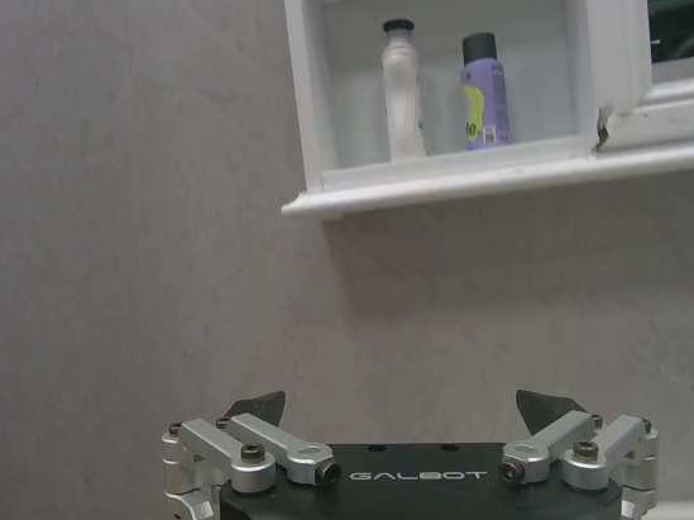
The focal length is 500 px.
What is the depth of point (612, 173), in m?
0.433
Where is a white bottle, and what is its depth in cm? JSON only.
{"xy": [401, 58], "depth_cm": 49.2}
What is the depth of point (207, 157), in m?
0.611
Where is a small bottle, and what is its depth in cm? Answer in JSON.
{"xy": [482, 76], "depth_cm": 48.4}
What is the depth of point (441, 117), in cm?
55.4
